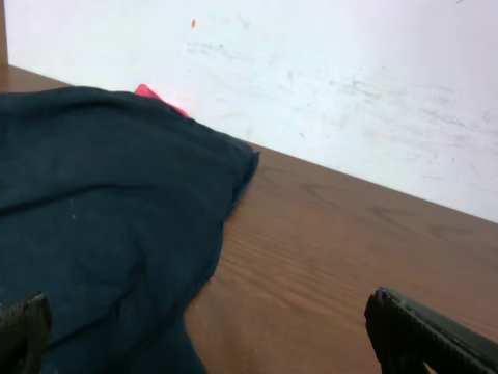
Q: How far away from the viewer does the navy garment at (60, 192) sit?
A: The camera depth at the navy garment is 25.7 cm.
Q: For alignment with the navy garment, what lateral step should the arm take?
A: To line the gripper up with the navy garment, it needs to move 11.4 cm left.
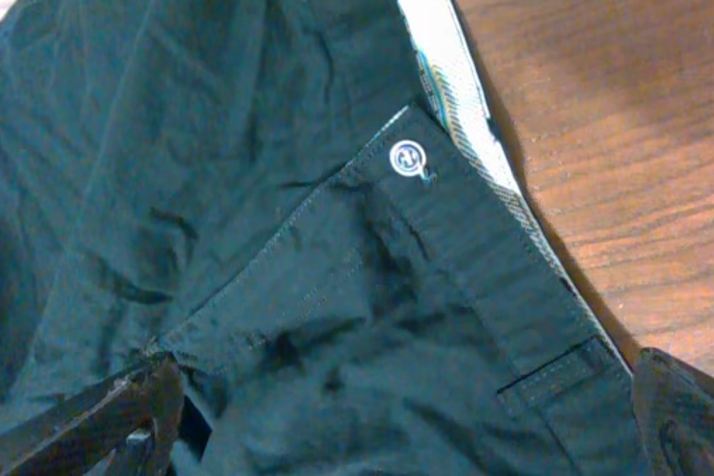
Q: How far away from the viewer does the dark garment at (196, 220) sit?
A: The camera depth at the dark garment at (196, 220) is 26.2 cm.
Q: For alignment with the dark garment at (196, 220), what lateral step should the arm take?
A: To line the gripper up with the dark garment at (196, 220), it needs to move 12.0 cm left.
